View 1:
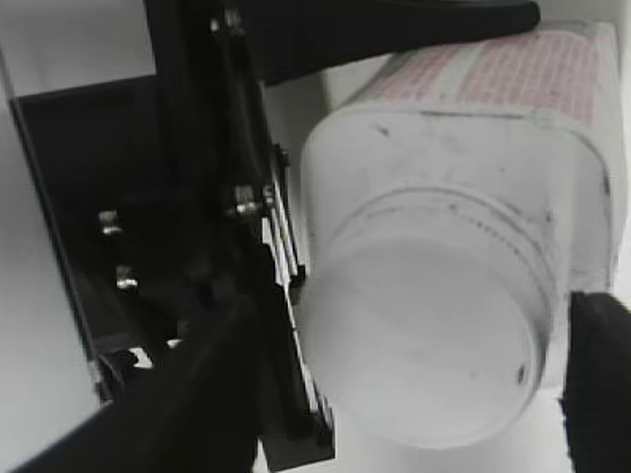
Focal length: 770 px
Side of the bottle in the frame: right.
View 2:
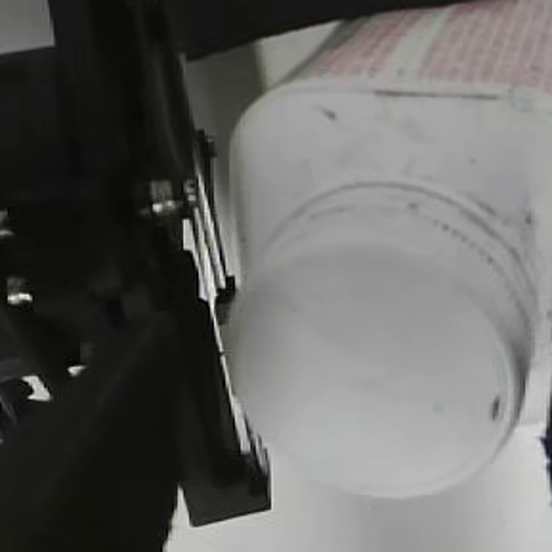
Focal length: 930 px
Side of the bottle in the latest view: right.
